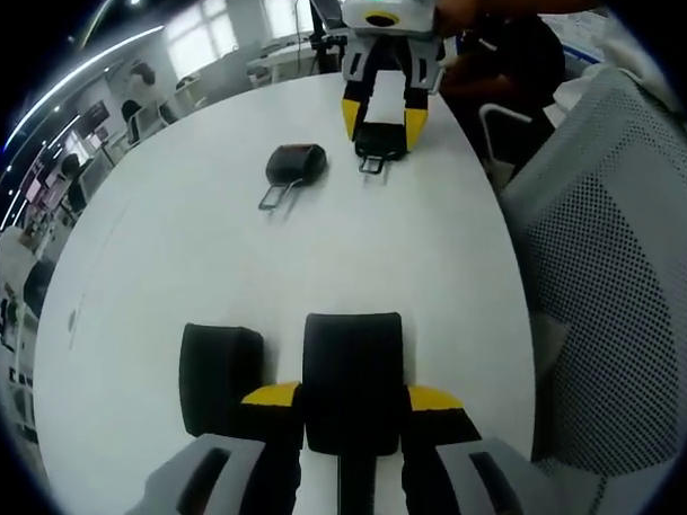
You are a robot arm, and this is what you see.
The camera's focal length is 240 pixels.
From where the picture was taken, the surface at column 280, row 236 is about 19 cm away.
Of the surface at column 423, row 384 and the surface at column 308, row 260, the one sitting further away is the surface at column 308, row 260.
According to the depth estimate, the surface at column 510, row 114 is 46 cm from the camera.
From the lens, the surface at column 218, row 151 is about 30 cm away.
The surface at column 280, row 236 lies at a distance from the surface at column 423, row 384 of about 15 cm.
